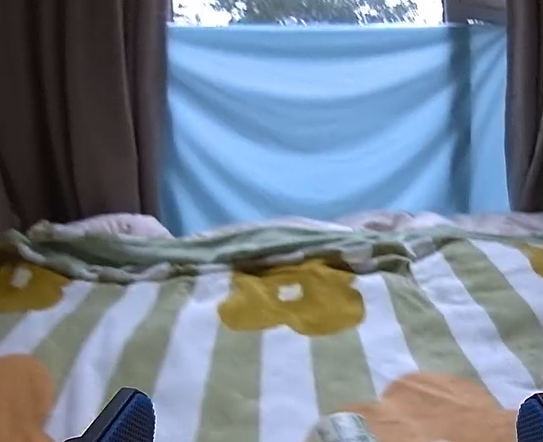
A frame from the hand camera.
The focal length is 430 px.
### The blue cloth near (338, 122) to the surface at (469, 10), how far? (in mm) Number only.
576

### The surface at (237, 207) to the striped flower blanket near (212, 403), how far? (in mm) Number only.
872

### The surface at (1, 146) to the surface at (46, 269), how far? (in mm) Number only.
533

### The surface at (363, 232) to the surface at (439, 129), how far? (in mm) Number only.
576

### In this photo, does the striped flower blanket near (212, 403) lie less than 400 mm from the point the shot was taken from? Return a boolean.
false

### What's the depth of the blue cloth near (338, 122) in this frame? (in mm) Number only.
1259

